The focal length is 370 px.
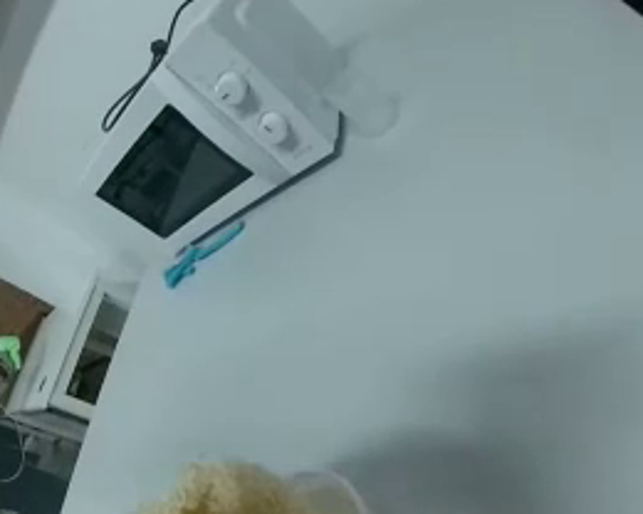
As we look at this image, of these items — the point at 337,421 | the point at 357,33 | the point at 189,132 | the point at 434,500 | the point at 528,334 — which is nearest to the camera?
the point at 434,500

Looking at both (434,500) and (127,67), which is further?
(127,67)

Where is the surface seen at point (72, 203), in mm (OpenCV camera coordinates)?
(-955, -251, 1267)

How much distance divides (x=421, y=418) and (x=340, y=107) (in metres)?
0.392

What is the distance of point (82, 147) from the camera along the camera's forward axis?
1.068 meters

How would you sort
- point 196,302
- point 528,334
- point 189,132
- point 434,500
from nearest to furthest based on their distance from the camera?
point 434,500, point 528,334, point 189,132, point 196,302

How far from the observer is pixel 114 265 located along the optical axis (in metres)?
1.551

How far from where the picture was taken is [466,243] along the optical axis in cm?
33.6

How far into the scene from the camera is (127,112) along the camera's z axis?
48.0 cm

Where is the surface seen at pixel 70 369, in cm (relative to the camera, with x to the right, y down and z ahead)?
(-86.9, 37.1, 105.4)

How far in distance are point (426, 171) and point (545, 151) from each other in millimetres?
124

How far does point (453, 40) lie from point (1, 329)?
134.57 inches

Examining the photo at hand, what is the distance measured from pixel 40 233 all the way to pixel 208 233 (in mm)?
1175

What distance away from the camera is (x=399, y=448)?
0.851 ft

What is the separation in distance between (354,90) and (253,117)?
13.3 cm

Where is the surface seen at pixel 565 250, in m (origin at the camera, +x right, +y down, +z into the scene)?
(0.185, -0.011, 0.274)

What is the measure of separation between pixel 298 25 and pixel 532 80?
0.376m

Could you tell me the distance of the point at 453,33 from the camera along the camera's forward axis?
21.65 inches

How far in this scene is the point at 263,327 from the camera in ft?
1.450

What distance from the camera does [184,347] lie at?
537mm

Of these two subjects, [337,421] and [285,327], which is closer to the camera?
[337,421]

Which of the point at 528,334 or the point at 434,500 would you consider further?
the point at 528,334

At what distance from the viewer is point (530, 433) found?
21.5 centimetres
